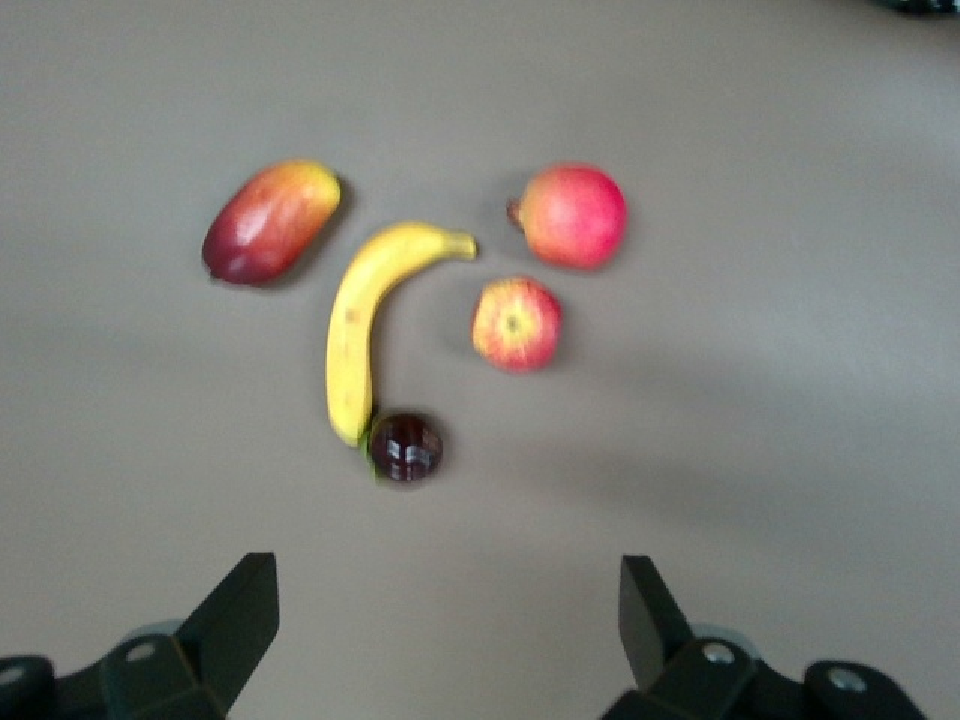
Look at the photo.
### Scanning the gripper right-to-left across the camera view, does it line up with the mango at (269, 221) before or after crossing where it is now?
after

### Turning the picture a quarter turn counterclockwise, is the dark round fruit at (404, 446) then below or above the pink fruit at (570, 215)?
below

### If the arm must stay on the far side of the pink fruit at (570, 215) from the banana at (363, 327), which side of the pink fruit at (570, 215) should it be on, left or right?
right

### The mango at (269, 221) should sit in the middle of the final image. Adding canvas is not allowed, only trimming: which side, right or left?
right

### Is the statement 'the banana at (363, 327) is to the left of the gripper, as the camera sees it' false or true?
true

